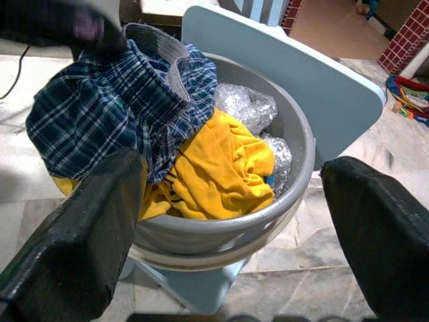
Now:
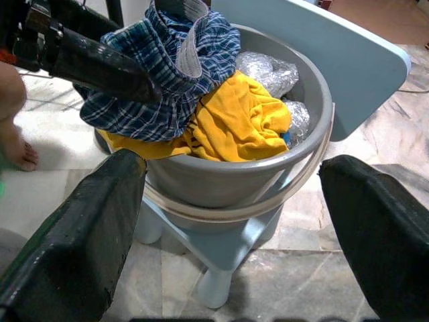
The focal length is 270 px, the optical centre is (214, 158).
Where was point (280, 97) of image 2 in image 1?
[260, 132]
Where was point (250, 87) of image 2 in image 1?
[230, 127]
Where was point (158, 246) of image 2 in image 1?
[131, 281]
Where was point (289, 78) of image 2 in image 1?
[268, 112]
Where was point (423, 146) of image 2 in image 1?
[383, 157]
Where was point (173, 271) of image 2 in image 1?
[149, 307]
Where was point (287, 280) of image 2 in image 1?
[268, 304]
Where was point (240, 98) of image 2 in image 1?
[221, 142]
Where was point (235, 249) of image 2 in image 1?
[217, 288]
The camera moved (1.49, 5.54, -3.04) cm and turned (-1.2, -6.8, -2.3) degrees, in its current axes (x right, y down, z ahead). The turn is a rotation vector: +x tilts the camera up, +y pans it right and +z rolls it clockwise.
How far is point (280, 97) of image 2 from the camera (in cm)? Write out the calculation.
In image 1: (260, 132)
Lens distortion: small
Without the rotation = (260, 132) rotated by (1.2, 6.8, 2.3) degrees = (295, 128)
Parallax in y = 128 − 97 = 31 px
Pixels from centre = 128 − 158 = -30 px
Depth = (focal length × move down − pixels from centre × move ahead) / parallax = (270 × 5.54 − (-30) × (-3.04)) / 31 = (1495.8 − 91.2) / 31 = 1404.6 / 31 = 45.3 cm
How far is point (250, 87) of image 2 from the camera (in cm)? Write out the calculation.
In image 1: (230, 127)
Lens distortion: small
Without the rotation = (230, 127) rotated by (1.2, 6.8, 2.3) degrees = (264, 122)
Parallax in y = 122 − 87 = 35 px
Pixels from centre = 122 − 158 = -36 px
Depth = (focal length × move down − pixels from centre × move ahead) / parallax = (270 × 5.54 − (-36) × (-3.04)) / 35 = (1495.8 − 109.44) / 35 = 1386.36 / 35 = 39.6 cm
